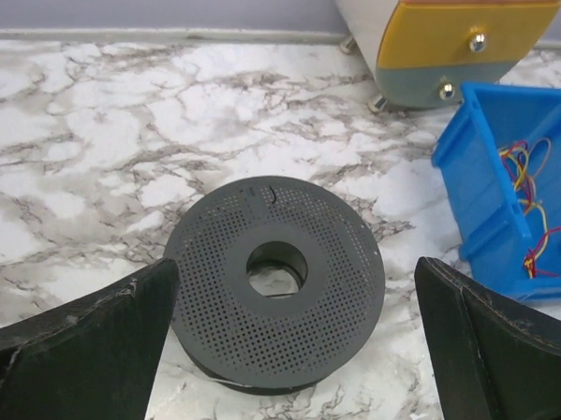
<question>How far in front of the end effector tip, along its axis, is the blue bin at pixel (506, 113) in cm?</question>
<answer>About 32.9 centimeters.</answer>
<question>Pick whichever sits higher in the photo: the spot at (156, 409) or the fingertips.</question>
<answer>The fingertips.</answer>
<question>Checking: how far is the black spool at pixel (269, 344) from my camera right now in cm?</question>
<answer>About 32.7 centimeters.</answer>
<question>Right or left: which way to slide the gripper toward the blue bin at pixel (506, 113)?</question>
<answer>Right.</answer>
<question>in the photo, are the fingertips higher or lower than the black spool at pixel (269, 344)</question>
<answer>Higher.</answer>
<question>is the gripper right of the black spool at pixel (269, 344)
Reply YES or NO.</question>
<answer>YES.</answer>
